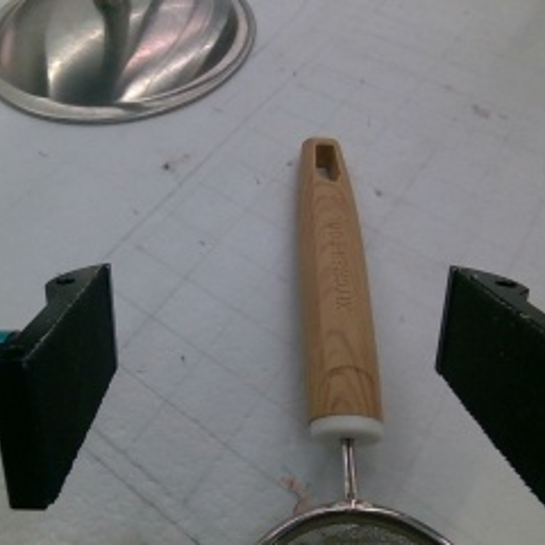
[INFO] the handle - width (cm): 2
